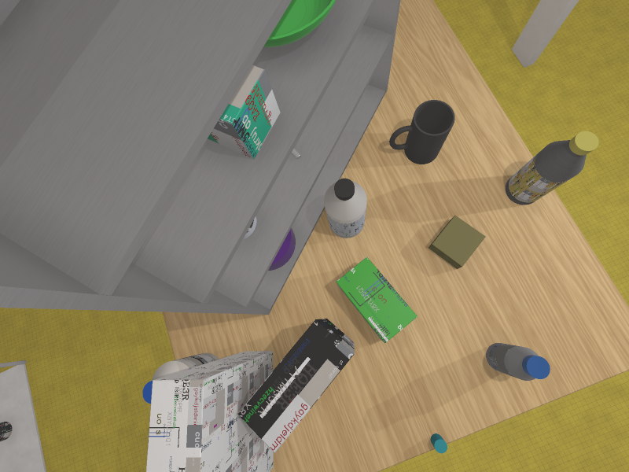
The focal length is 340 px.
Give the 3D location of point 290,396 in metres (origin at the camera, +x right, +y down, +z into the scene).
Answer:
(-0.030, 0.198, 0.421)

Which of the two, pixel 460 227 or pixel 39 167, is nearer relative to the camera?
pixel 39 167

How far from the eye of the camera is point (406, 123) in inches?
27.72

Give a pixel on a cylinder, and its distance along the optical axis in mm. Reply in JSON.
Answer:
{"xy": [439, 443], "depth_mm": 541}

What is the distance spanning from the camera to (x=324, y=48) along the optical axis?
1.337 ft

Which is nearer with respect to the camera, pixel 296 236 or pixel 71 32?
pixel 71 32

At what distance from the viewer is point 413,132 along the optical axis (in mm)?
600

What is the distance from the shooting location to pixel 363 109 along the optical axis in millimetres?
711

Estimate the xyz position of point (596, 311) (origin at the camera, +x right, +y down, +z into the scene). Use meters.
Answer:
(0.483, 0.130, 0.584)

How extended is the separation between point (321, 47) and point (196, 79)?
22.5 centimetres

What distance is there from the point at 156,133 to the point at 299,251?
1.452ft

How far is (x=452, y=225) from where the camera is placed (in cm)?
61.2

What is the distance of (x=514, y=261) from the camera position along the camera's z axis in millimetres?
618

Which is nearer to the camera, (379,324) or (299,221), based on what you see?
(379,324)

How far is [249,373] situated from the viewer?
1.595 feet

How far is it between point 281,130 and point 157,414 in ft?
1.06

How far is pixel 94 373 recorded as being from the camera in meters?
1.46

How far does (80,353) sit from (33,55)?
5.257ft

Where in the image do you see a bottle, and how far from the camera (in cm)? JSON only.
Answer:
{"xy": [517, 362], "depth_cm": 48.8}

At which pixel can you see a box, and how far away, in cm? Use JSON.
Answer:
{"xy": [376, 300], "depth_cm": 55.5}
